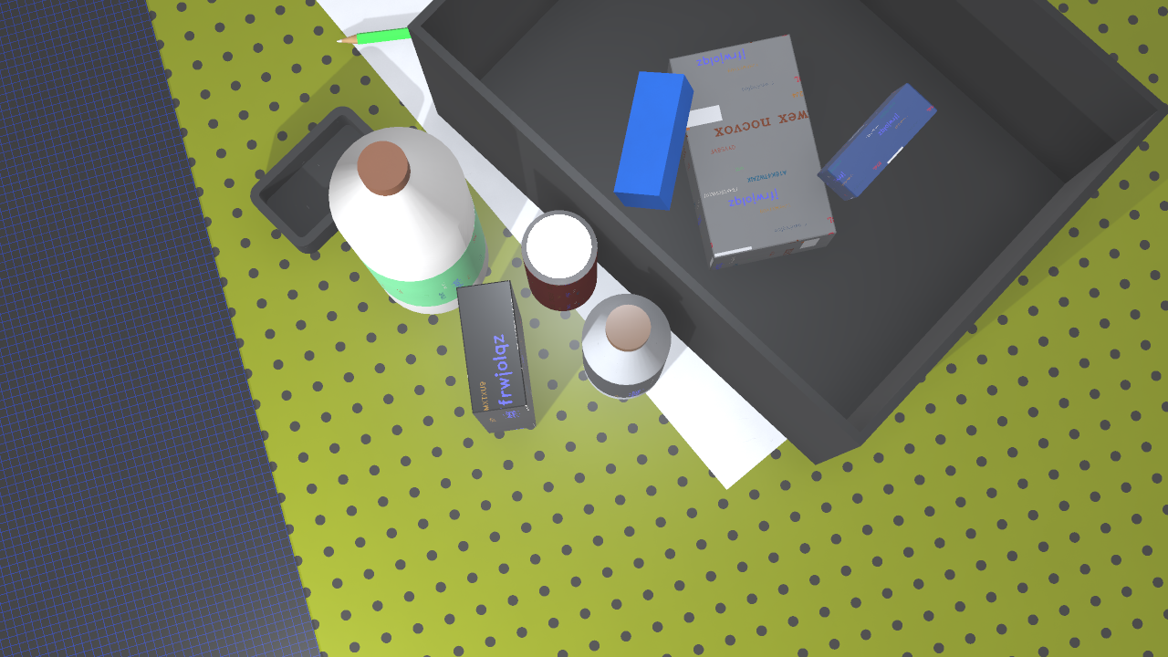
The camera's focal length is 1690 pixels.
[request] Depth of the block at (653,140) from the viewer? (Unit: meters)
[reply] 1.23
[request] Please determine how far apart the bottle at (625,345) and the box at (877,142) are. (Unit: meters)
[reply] 0.24
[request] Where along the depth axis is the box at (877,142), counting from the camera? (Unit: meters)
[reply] 1.18
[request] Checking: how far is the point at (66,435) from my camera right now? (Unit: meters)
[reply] 1.98
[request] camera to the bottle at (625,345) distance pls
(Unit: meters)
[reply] 1.11
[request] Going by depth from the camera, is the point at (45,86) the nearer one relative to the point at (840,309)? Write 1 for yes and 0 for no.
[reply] 0
